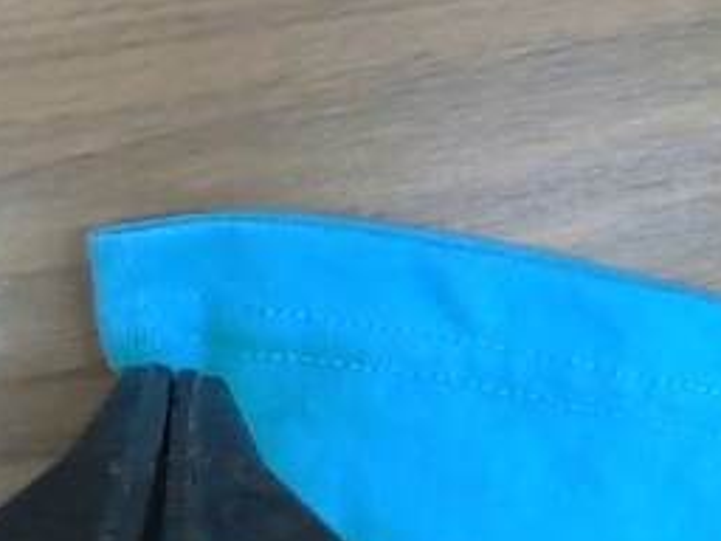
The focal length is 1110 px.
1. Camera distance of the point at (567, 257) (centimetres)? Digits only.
16.2
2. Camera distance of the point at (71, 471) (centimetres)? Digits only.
10.1
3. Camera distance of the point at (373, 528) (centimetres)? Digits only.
15.5
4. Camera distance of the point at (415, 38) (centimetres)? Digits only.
15.6
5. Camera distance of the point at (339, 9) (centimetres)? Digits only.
15.4
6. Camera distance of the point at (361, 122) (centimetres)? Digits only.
15.5
